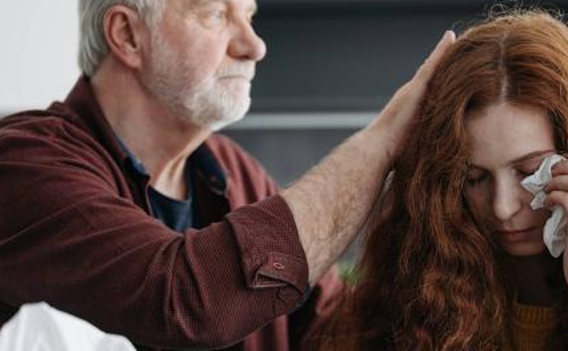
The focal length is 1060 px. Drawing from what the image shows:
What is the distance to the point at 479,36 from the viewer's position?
1479mm

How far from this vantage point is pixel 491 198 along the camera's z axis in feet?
4.67

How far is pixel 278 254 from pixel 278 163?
2.16m

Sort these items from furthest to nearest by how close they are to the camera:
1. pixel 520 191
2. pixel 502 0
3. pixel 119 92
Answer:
pixel 502 0
pixel 119 92
pixel 520 191

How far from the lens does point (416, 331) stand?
144 centimetres

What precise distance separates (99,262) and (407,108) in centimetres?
48

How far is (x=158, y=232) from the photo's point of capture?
145 cm

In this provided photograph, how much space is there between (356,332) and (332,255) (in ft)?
0.58

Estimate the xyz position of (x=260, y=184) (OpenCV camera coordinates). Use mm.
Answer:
(-45, 18, 2061)

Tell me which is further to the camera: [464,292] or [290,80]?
[290,80]

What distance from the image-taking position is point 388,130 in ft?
5.04

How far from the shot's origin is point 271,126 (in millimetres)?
3516

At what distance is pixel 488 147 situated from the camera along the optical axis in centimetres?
139

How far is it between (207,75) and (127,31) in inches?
6.9

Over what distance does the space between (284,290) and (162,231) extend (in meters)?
0.19

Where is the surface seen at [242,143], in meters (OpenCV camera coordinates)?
(-0.14, -0.11, 3.56)

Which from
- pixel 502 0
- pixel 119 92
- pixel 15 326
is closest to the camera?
pixel 15 326

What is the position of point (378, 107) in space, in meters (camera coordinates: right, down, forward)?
(0.28, -0.20, 3.17)

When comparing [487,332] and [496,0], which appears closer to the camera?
[487,332]

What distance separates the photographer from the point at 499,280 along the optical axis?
1495 mm

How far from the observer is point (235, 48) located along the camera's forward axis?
5.93 ft

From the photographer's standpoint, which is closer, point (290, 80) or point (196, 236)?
point (196, 236)

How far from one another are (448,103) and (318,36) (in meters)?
2.15
